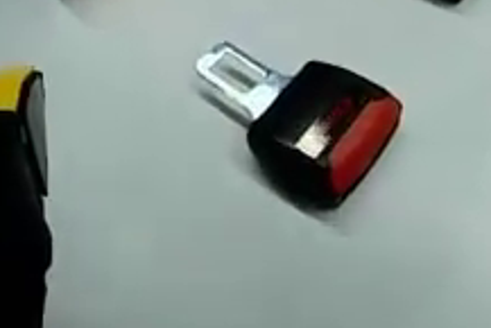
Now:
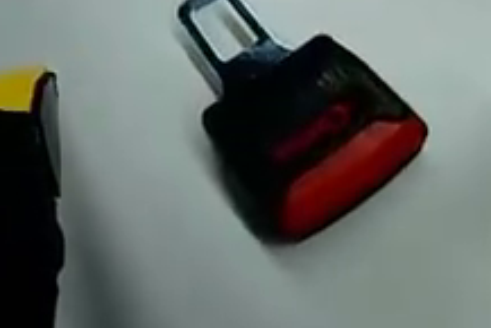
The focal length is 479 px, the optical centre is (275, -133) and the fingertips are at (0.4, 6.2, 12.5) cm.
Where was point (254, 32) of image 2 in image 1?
[261, 69]
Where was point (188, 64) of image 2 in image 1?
[216, 111]
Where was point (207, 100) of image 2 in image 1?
[242, 128]
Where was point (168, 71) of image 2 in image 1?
[203, 119]
